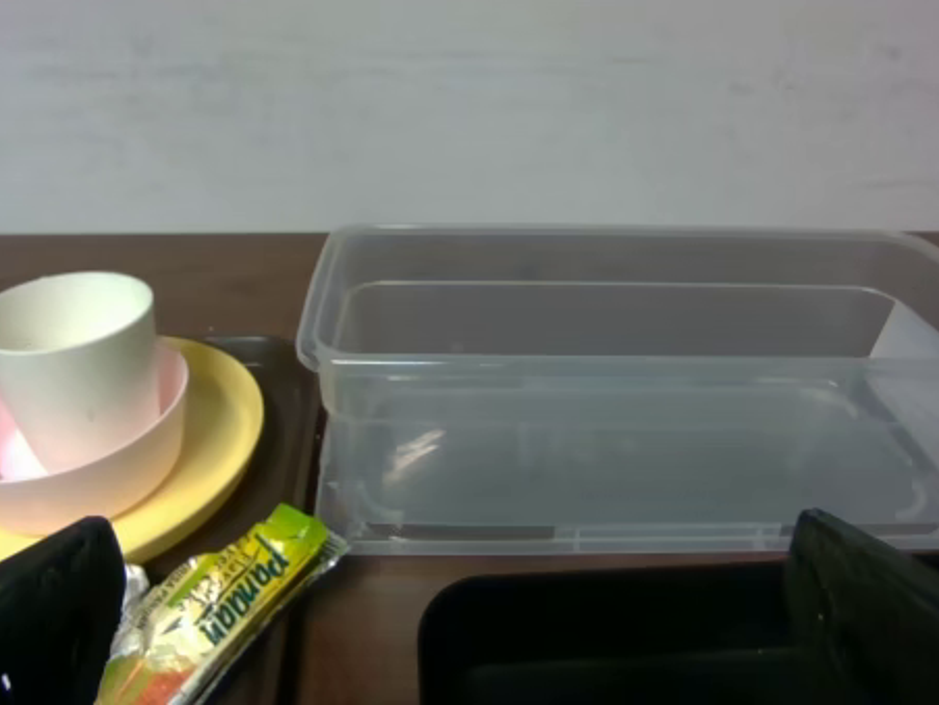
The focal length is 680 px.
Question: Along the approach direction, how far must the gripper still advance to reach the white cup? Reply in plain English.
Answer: It's 18.1 centimeters.

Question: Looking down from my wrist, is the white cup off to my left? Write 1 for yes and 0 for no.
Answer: 1

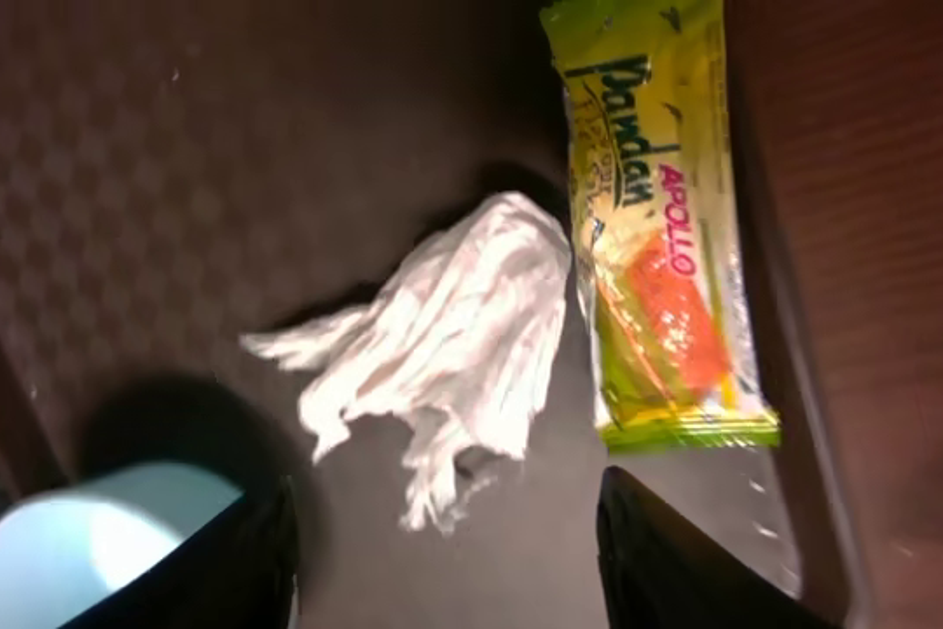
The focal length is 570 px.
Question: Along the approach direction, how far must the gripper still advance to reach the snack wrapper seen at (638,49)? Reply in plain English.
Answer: It's 9.4 centimeters.

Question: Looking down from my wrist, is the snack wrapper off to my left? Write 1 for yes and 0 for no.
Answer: 0

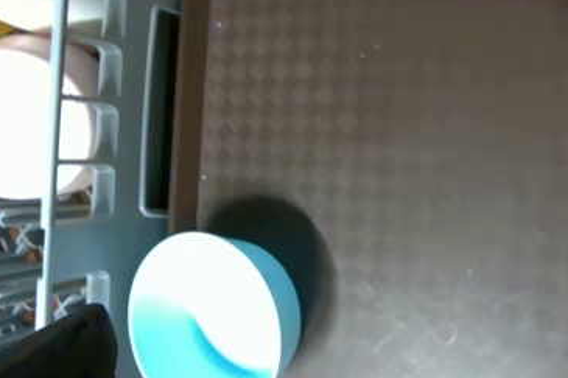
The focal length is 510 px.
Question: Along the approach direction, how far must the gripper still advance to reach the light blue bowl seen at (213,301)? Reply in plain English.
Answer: It's 21.7 centimeters.

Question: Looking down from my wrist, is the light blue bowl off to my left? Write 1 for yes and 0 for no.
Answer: 1

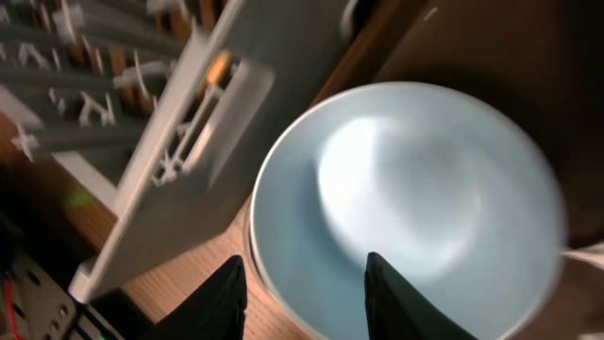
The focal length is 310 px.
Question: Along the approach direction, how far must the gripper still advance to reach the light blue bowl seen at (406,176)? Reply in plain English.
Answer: It's 7.1 centimeters.

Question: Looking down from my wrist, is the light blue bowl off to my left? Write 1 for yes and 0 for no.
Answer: 0

